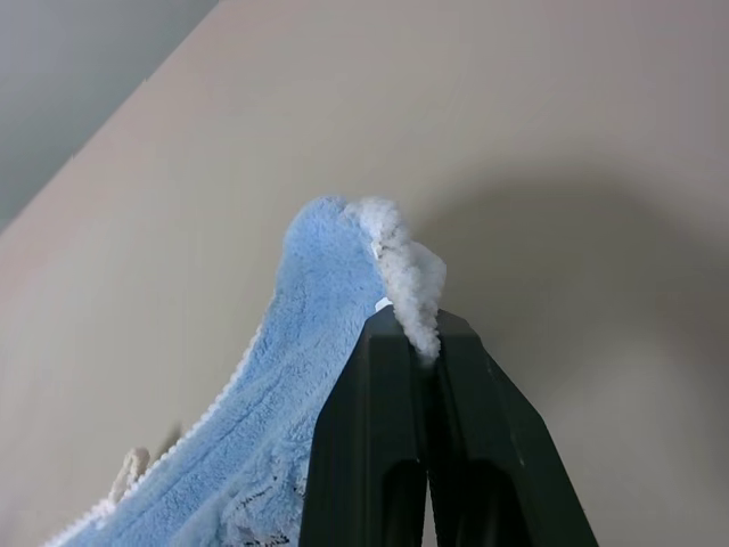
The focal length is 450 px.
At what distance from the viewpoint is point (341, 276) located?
0.125 metres

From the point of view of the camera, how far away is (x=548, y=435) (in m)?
0.063

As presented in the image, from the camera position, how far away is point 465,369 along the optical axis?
0.069 meters

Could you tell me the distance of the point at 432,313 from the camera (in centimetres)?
7.8

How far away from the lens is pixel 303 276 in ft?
0.440

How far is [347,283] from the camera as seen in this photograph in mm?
124

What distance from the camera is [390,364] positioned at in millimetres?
68

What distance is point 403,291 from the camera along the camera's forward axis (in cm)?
8.0

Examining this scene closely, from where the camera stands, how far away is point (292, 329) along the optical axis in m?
0.141

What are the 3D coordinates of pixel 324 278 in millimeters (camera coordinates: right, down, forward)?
(-10, 1, 129)
